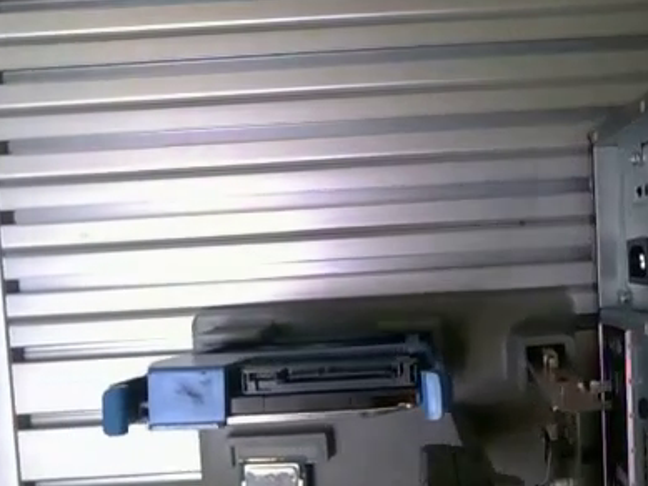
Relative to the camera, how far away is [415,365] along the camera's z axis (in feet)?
0.732

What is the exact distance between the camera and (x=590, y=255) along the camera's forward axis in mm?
363

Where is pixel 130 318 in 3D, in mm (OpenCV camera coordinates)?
(-110, 44, 393)

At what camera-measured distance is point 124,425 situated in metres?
0.225

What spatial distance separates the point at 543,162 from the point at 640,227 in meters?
0.069

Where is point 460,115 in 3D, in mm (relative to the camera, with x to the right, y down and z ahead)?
(78, -72, 374)

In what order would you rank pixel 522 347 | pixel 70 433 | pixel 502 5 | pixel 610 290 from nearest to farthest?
pixel 522 347 → pixel 610 290 → pixel 502 5 → pixel 70 433

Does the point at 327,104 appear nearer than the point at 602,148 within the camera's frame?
No

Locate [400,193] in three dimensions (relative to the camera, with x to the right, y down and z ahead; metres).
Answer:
(0.044, -0.028, 0.377)

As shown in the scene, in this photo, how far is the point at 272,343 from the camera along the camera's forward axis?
37.4 centimetres

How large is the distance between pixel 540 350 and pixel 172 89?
0.824 feet

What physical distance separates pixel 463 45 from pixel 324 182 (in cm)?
11.1

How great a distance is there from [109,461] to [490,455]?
0.222 meters

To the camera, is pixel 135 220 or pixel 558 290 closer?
pixel 558 290

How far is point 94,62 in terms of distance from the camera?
398mm

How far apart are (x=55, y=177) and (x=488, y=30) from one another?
0.858 feet

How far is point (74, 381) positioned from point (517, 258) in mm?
266

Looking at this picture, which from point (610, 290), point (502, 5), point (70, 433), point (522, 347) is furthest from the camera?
point (70, 433)

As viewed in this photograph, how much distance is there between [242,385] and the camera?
23.0cm

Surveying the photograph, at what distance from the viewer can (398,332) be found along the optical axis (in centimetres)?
37.2

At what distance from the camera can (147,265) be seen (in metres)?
0.393

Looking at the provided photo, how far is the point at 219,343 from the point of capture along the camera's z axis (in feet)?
1.239
